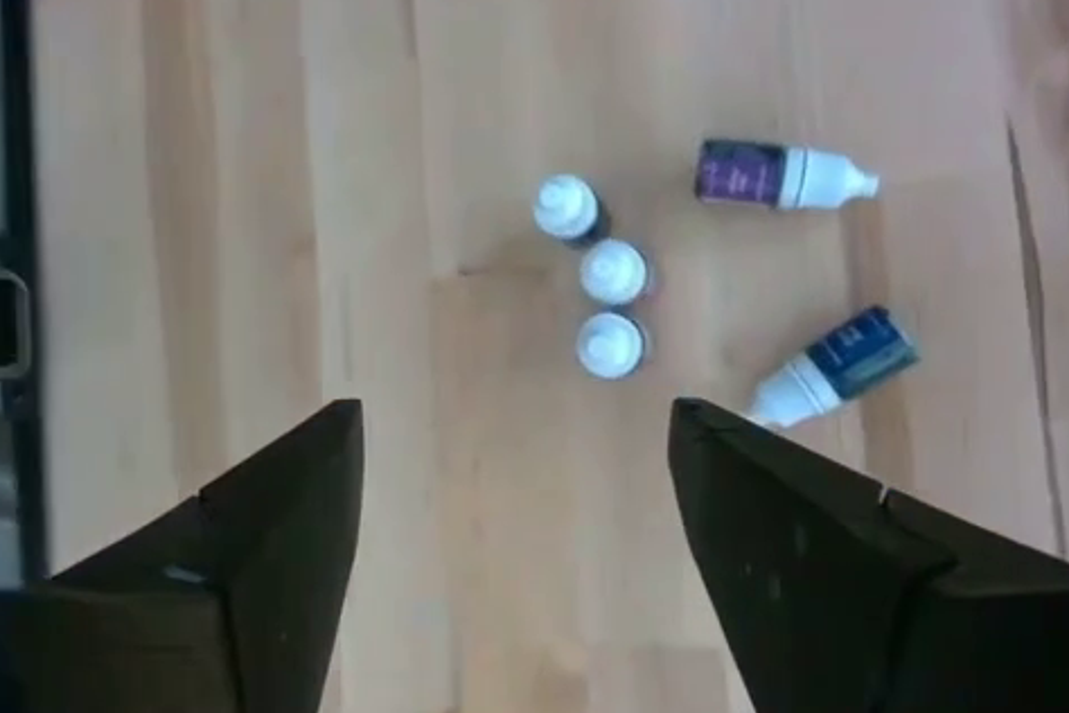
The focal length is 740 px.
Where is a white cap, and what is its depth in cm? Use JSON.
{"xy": [610, 339], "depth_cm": 20.1}
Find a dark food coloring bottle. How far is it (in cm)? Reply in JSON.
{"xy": [569, 213], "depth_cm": 20.3}
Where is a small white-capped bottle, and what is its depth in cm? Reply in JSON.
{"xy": [774, 174], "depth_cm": 20.6}
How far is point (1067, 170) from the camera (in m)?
0.196
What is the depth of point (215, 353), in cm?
29.1
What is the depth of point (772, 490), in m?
0.081
